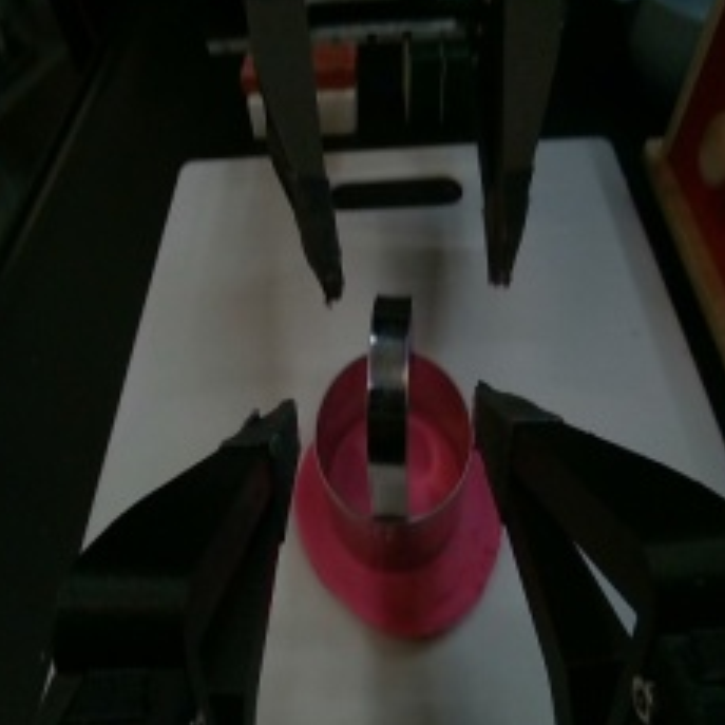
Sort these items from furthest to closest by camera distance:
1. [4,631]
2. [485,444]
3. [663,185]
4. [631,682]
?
[663,185] → [4,631] → [485,444] → [631,682]

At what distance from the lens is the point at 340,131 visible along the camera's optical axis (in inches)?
13.42

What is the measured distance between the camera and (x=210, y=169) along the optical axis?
0.336 meters

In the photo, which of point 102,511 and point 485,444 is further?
point 102,511

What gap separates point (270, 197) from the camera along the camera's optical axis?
319 millimetres

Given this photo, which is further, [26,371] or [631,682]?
[26,371]

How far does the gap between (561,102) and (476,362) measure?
190 millimetres

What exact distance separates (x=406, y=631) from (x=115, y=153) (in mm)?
318

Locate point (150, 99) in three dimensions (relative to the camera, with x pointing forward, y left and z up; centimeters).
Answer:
(38.5, 16.7, 15.5)

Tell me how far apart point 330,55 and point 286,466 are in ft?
0.832

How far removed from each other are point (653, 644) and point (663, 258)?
9.87 inches

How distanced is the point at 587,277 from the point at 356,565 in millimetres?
175

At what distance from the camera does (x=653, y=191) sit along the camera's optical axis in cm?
29.3

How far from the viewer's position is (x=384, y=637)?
0.192m

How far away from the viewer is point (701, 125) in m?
0.249

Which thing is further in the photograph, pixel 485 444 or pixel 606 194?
pixel 606 194

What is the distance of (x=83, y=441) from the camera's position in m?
0.241

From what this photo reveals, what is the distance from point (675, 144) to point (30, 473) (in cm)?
35.9

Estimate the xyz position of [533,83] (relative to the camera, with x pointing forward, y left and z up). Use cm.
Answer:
(16.2, -5.6, 6.9)

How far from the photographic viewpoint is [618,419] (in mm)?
230

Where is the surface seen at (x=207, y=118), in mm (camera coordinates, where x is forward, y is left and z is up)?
(368, 116, 137)

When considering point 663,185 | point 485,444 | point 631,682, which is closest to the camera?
point 631,682

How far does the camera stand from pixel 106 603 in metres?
0.071
